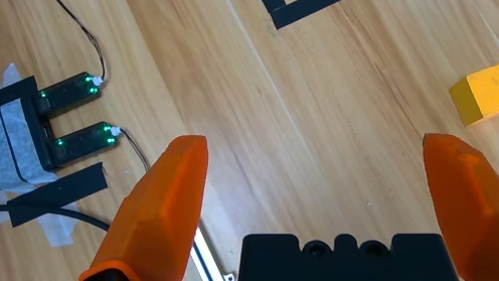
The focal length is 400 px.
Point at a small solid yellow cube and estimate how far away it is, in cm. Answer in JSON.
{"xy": [487, 93], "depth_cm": 33.4}
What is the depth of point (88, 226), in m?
0.345
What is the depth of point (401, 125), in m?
0.367
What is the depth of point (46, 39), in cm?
38.0
